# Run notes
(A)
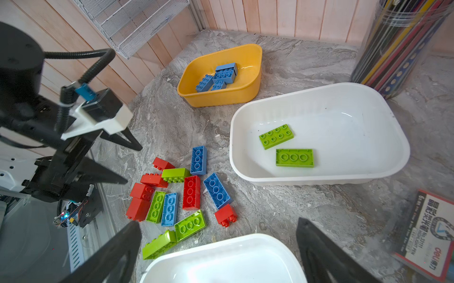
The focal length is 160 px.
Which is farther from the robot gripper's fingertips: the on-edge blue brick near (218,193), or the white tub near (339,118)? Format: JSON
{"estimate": "white tub"}
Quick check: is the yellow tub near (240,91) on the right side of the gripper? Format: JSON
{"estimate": true}
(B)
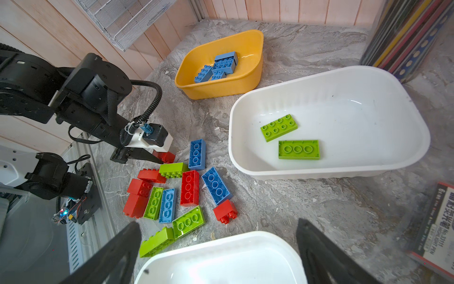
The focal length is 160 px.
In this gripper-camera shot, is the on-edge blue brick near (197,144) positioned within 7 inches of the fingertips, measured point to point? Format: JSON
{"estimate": false}
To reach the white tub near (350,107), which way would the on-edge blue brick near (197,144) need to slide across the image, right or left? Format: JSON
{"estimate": "right"}
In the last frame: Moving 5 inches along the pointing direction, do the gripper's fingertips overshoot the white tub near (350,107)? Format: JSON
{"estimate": false}
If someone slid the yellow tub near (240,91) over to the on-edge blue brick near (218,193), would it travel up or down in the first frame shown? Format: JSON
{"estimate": "down"}
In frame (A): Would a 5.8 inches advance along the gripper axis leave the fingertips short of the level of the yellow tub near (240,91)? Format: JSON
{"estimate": true}
